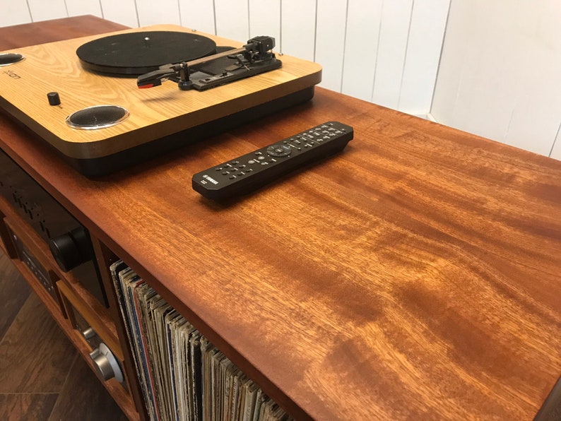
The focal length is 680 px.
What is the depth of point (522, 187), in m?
0.716
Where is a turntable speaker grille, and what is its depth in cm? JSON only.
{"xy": [97, 117], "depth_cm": 74.1}
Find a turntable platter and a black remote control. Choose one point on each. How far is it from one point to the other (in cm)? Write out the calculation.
Turntable platter: at (143, 51), depth: about 91.8 cm
Black remote control: at (272, 161), depth: about 72.2 cm
Offset across the image: about 24.2 cm
Depth offset = 91.8 - 72.2 = 19.6 cm
Distance = sqrt(offset across the image^2 + depth offset^2) = sqrt(24.2^2 + 19.6^2) = 31.1 cm
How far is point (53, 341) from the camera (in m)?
1.241
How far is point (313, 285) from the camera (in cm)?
59.2
